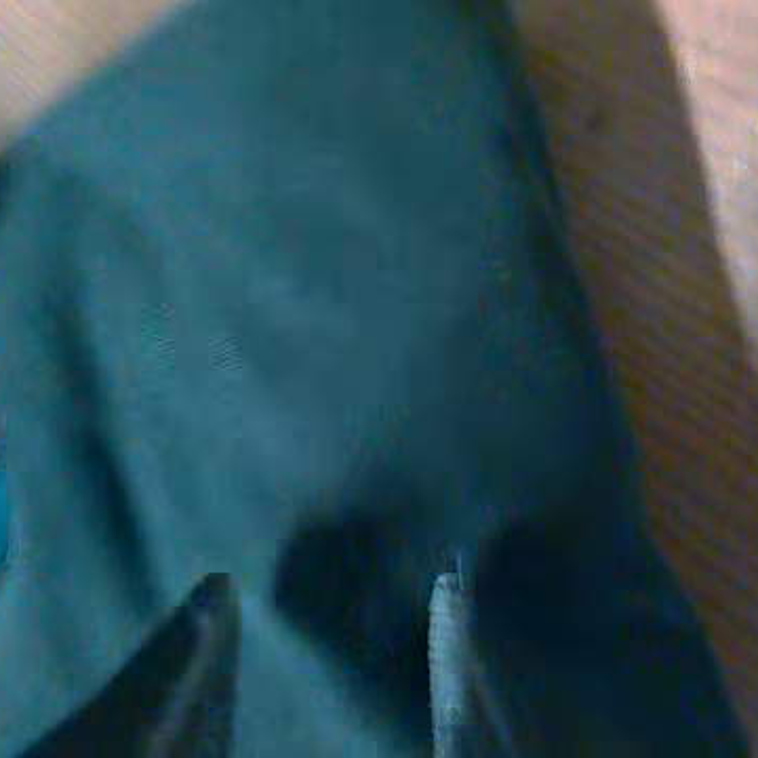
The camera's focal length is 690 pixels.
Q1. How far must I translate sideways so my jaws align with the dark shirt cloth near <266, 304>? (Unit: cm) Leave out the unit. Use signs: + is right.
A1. -1.6

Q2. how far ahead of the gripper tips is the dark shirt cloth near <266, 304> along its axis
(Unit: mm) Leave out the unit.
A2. 70

